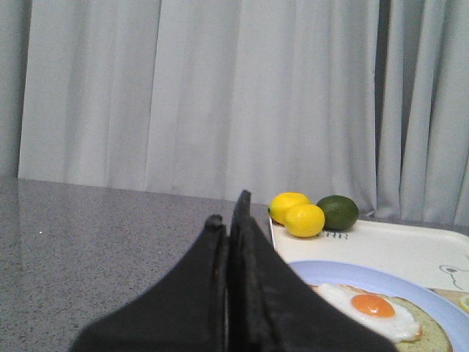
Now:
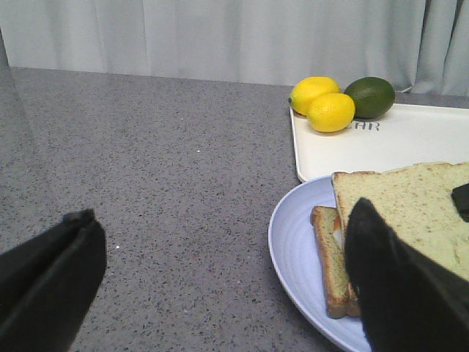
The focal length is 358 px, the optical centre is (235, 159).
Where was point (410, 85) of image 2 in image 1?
[373, 209]
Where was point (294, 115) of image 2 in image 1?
[273, 224]
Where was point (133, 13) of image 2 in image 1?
[139, 139]
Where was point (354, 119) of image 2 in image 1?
[325, 228]
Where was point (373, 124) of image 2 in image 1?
[342, 234]
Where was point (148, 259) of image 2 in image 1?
hidden
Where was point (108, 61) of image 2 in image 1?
[110, 178]
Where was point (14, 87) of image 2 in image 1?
[20, 192]
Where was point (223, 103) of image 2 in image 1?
[209, 213]
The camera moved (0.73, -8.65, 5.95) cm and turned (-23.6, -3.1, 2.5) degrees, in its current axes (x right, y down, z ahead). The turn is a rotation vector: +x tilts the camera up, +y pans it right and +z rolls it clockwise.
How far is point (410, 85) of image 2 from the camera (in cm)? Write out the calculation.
Same point in image 1: (373, 209)
Lens distortion: small
Corrected for the turn = (373, 209) rotated by (23.6, 3.1, -2.5) degrees = (400, 51)
Disparity in y = 51 - 85 = -34 px
Pixels from centre = 51 - 159 = -108 px
Depth = (focal length · move down - pixels from centre · move ahead) / disparity = (358 · (-8.65) - (-108) · 5.95) / (-34) = (-3096.7 - (-642.6)) / (-34) = -2454.1 / (-34) = 72.2 cm
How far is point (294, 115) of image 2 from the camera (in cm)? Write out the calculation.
Same point in image 1: (273, 224)
Lens distortion: small
Corrected for the turn = (273, 224) rotated by (23.6, 3.1, -2.5) degrees = (293, 72)
Disparity in y = 72 - 115 = -43 px
Pixels from centre = 72 - 159 = -87 px
Depth = (focal length · move down - pixels from centre · move ahead) / disparity = (358 · (-8.65) - (-87) · 5.95) / (-43) = (-3096.7 - (-517.65)) / (-43) = -2579.05 / (-43) = 60.0 cm
